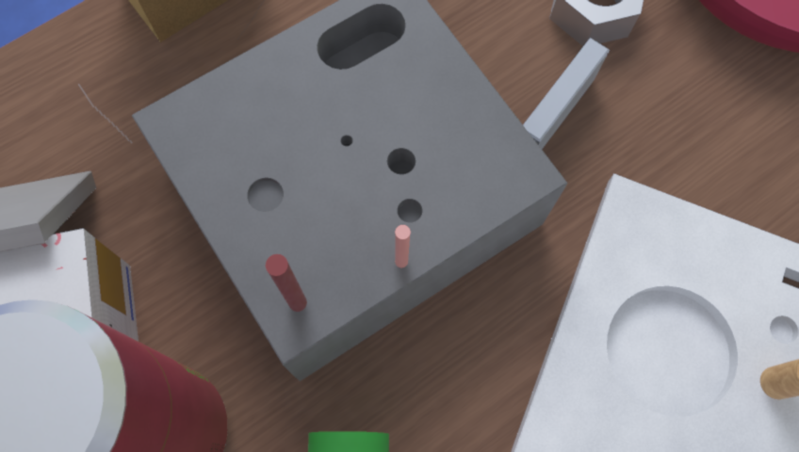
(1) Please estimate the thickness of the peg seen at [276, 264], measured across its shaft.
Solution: Approx. 0.3 inches.
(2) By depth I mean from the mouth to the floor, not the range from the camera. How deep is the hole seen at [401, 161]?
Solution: Approx. 0.5 inches.
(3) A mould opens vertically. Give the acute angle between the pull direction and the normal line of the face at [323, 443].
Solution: Approx. 34 deg.
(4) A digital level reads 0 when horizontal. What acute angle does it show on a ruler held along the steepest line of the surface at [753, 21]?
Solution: Approx. 83 deg.
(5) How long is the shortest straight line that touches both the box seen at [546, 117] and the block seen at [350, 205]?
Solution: Approx. 0.3 inches.
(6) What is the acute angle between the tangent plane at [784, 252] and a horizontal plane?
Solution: Approx. 0 deg.
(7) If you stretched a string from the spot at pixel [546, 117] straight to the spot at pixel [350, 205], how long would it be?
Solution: Approx. 3.8 inches.
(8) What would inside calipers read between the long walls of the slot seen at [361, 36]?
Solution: Approx. 0.8 inches.
